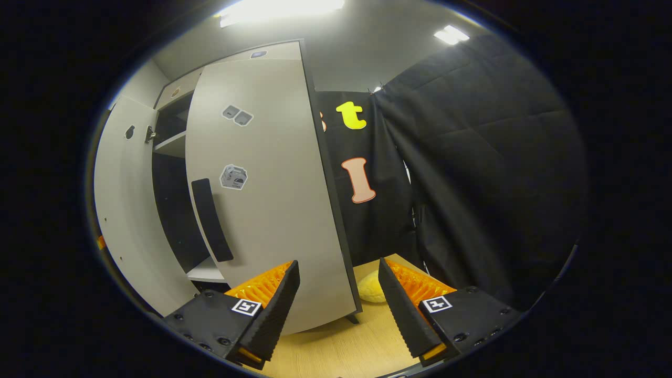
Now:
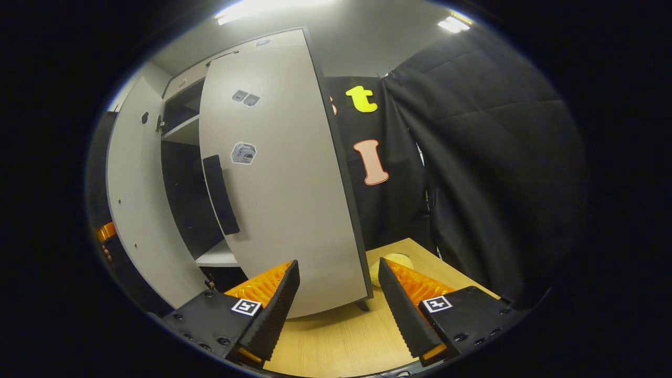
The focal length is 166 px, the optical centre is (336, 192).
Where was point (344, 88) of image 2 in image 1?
[334, 104]
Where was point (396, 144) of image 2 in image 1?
[383, 162]
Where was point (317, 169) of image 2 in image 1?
[307, 193]
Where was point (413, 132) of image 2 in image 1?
[401, 150]
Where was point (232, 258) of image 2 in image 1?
[219, 274]
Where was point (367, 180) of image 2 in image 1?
[354, 198]
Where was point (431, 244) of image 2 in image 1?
[417, 259]
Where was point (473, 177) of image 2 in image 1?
[460, 194]
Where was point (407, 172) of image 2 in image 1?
[393, 190]
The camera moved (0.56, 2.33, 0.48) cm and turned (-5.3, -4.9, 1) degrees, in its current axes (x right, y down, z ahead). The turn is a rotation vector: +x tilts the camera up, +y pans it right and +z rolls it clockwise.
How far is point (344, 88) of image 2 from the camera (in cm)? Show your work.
In image 1: (334, 104)
Lens distortion: too large to triangulate
Estimated depth: about 98.2 cm
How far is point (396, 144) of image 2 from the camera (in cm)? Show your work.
In image 1: (383, 162)
Lens distortion: too large to triangulate
Estimated depth: about 101.6 cm
